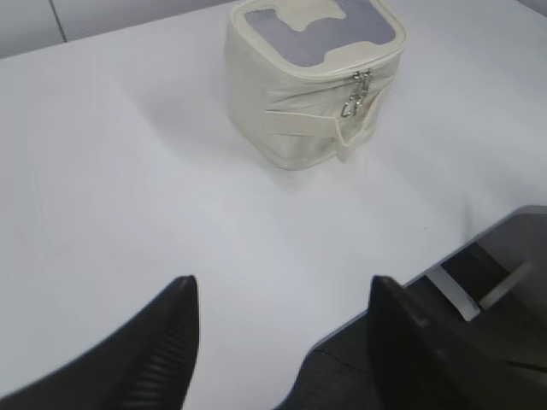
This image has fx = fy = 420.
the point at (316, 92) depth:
0.40 meters
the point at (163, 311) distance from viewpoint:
0.09 meters
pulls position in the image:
(355, 95)
